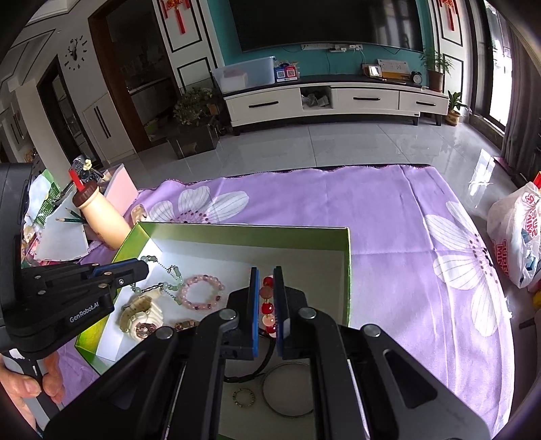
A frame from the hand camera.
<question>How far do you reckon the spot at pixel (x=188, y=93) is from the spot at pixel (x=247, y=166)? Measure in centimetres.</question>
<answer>Roughly 97 cm.</answer>
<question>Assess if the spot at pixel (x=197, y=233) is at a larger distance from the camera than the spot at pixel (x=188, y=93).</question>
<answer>Nope.</answer>
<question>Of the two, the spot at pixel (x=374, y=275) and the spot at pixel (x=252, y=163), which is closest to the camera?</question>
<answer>The spot at pixel (x=374, y=275).</answer>
